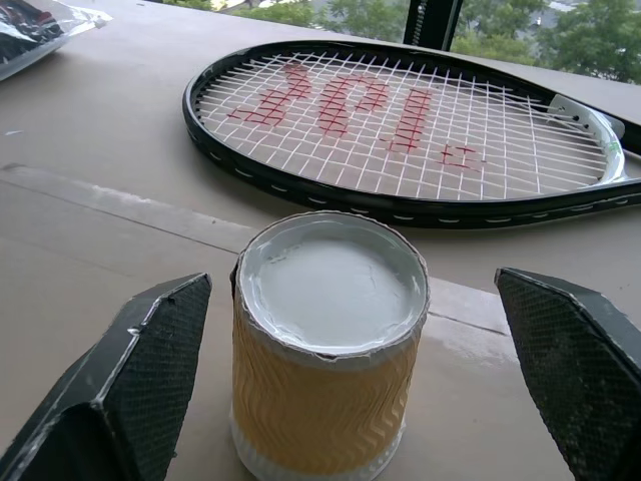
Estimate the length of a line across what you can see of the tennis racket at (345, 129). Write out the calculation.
Physical span ≈ 30.1 cm
Edge pixels: (183, 111), (625, 160)
Apparent span = √((625 - 183)² + (160 - 111)²) = 445 px
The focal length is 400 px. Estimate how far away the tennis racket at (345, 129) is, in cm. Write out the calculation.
Depth = focal length · physical span / apparent span = 400 · 30.1 / 445 = 27.1 cm
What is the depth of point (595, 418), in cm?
6.5
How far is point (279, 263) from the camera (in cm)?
10.5
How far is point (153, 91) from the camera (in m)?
0.323
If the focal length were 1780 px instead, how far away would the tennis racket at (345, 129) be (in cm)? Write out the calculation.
Depth = focal length · physical span / apparent span = 1780 · 30.1 / 445 = 120.4 cm
